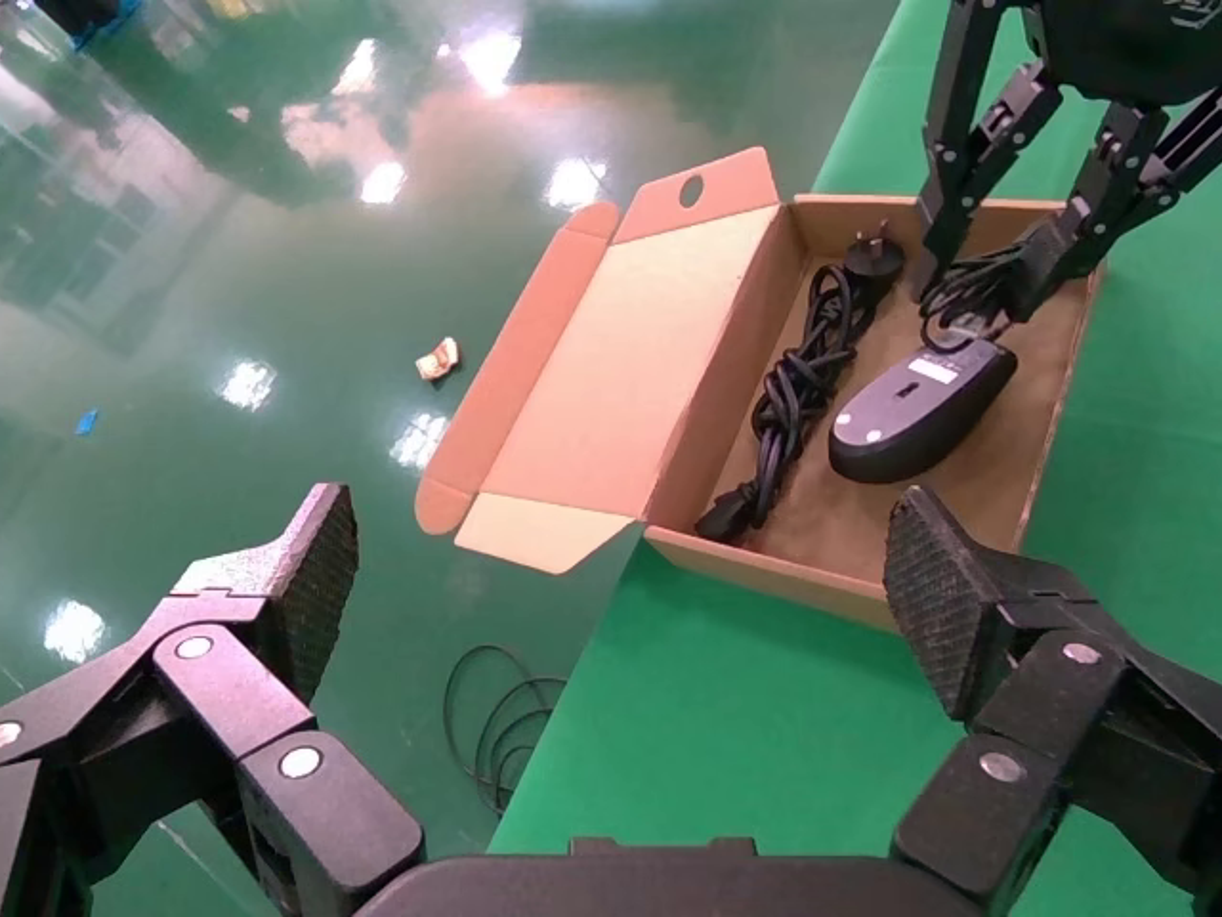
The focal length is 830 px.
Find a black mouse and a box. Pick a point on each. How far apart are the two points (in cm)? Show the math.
Black mouse: pixel (905, 409), depth ≈ 42.0 cm
Box: pixel (602, 402), depth ≈ 54.4 cm
Difference across the image ≈ 15.0 cm
Depth difference = 54.4 - 42.0 = 12.4 cm
Distance = sqrt(difference across the image^2 + depth difference^2) = sqrt(15.0^2 + 12.4^2) = 19.5 cm
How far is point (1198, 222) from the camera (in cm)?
44.5
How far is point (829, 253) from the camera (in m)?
0.54
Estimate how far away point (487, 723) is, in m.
1.33
